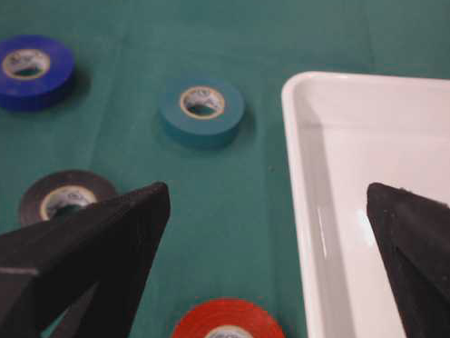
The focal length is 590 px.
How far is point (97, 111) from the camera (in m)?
0.476
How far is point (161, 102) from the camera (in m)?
0.470
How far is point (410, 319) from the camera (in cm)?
12.4
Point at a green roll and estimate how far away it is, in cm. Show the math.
Location: (200, 108)
Opposite edges: (159, 102), (238, 122)
Span in pixels = sqrt((238 - 159)^2 + (122 - 102)^2) = 81 px
Real span ≈ 6.5 cm
Depth = focal length * real span / span in pixels = 590 * 6.5 / 81 = 47.3 cm
